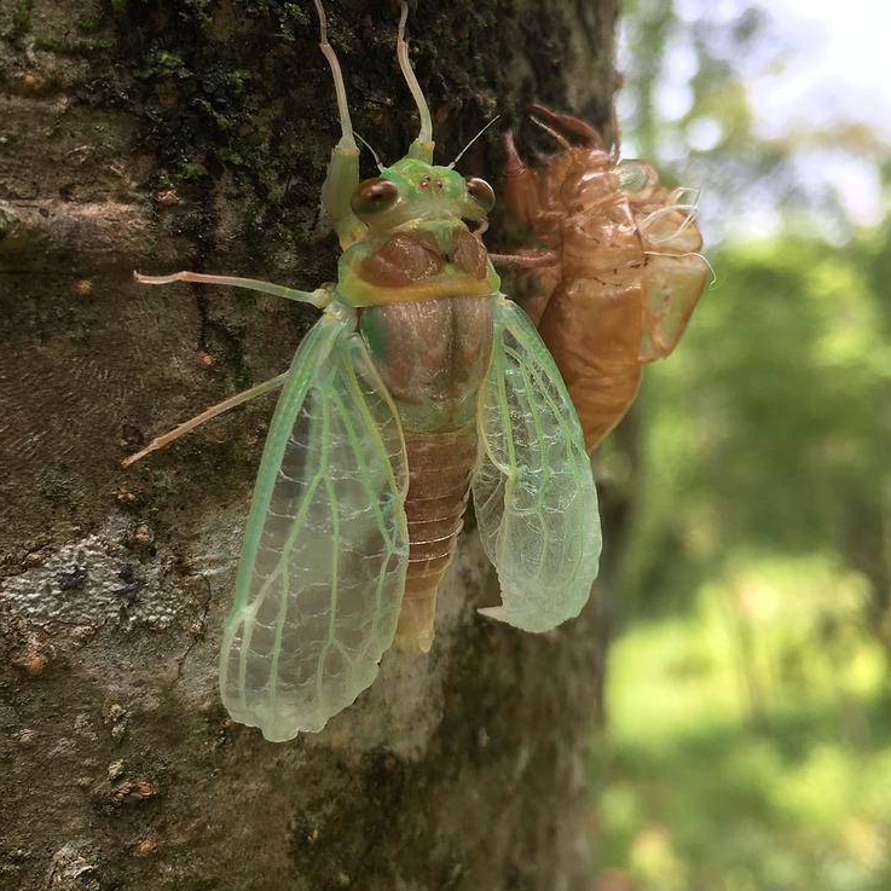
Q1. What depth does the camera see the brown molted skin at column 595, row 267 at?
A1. Roughly 10.0 cm.

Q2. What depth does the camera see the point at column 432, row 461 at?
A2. Roughly 8.1 cm.

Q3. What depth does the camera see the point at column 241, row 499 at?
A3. Roughly 6.9 cm.

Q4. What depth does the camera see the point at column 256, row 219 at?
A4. Roughly 6.8 cm.

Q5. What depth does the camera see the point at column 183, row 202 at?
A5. Roughly 6.6 cm.

